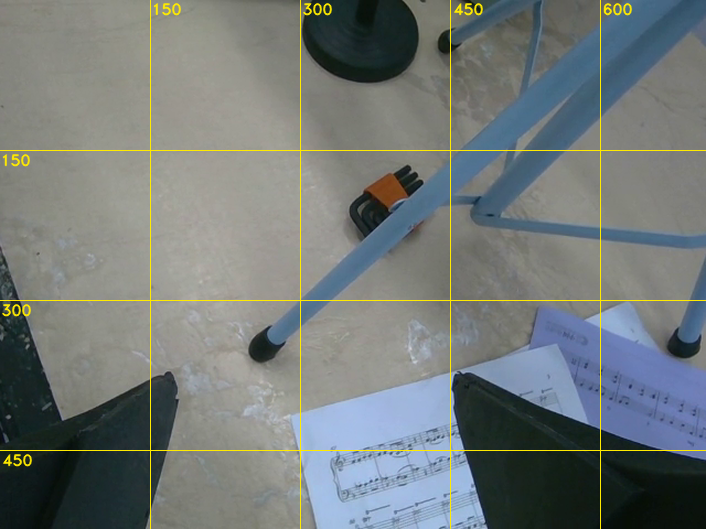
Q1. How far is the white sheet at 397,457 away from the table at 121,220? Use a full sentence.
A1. The distance of the white sheet at 397,457 from the table at 121,220 is about 10.5 inches.

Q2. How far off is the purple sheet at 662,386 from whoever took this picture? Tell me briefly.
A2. The depth of the purple sheet at 662,386 is 15.0 inches.

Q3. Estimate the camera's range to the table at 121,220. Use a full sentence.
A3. In this image, the depth of the table at 121,220 is roughly 13.9 inches.

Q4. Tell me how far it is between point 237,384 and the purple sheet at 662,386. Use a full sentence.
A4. The actual distance between point 237,384 and the purple sheet at 662,386 is close to 12.7 inches.

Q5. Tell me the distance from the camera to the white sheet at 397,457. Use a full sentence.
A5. The white sheet at 397,457 is at a depth of 12.9 inches.

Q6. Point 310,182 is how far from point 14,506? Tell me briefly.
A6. The distance separating point 14,506 and point 310,182 is roughly 13.6 inches.

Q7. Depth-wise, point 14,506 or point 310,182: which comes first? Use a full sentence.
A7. Between point 14,506 and point 310,182, the one more in the foreground is point 14,506.

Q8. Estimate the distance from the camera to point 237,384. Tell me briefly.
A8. Point 237,384 is at a depth of 12.9 inches.

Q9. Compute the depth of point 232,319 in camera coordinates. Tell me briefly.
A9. In camera coordinates, point 232,319 has a depth of 13.5 inches.

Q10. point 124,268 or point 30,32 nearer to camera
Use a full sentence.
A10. Between point 124,268 and point 30,32, the one more in the foreground is point 124,268.

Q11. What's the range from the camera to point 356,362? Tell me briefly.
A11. Point 356,362 is at a depth of 13.7 inches.

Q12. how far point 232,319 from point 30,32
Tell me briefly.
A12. The 3D distance between point 232,319 and point 30,32 comes to 12.4 inches.

